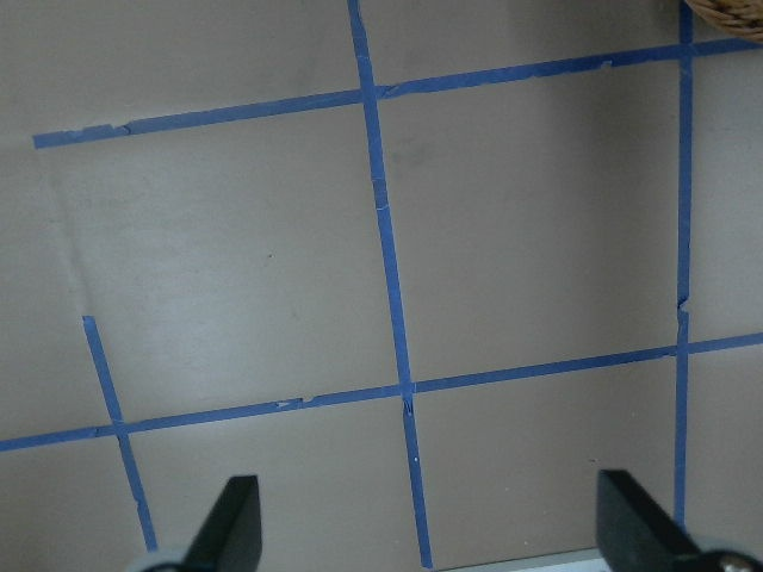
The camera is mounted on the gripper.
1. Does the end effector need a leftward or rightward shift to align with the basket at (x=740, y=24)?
Right.
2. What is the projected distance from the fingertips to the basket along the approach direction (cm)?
19.9 centimeters.
